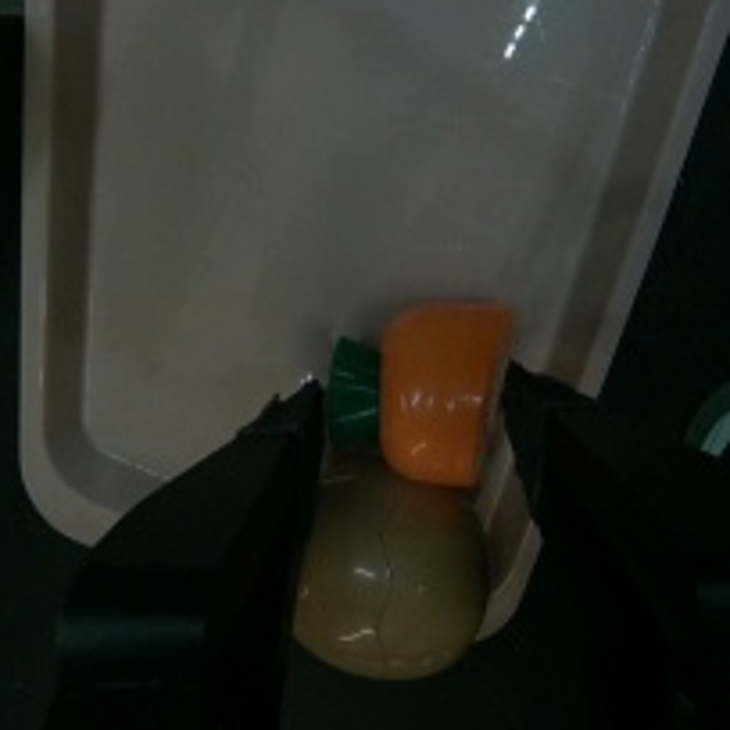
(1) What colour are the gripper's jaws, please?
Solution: Black
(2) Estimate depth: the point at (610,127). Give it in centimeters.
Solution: 14.0 cm
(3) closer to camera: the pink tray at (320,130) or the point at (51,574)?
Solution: the pink tray at (320,130)
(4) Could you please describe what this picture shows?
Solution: A dim view of two black gripper jaws around an orange toy piece with a green end, like part of a carrot, and a rounded brownish object, with a pale tray beneath.
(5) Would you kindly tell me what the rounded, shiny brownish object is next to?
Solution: It is next to the orange toy piece with the green end.
